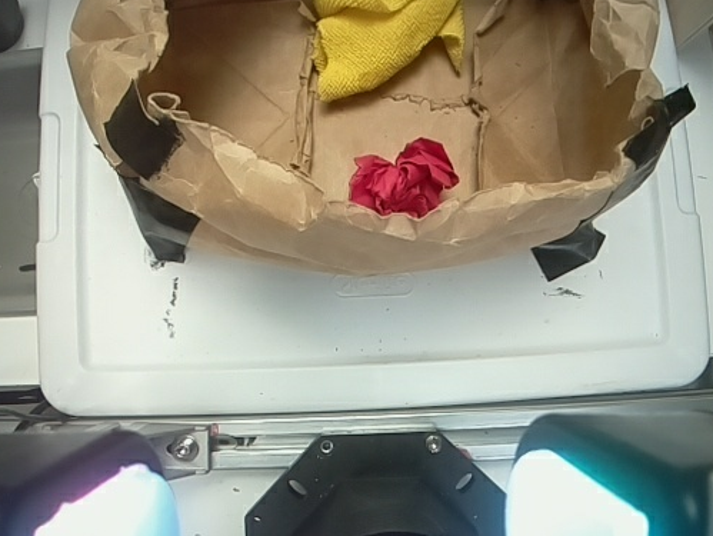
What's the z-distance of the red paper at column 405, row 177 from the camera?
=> 24.8 cm
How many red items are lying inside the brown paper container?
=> One red item.
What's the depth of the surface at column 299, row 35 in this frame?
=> 29.3 cm
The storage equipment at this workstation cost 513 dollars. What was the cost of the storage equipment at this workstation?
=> The storage equipment cost 513 dollars.
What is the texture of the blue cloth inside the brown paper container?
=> The cloth is yellow, with a bumpy texture.
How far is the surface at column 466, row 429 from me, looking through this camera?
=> 27.0 cm
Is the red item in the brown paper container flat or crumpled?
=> The red item is crumpled.
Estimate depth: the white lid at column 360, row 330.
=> 27.7 cm
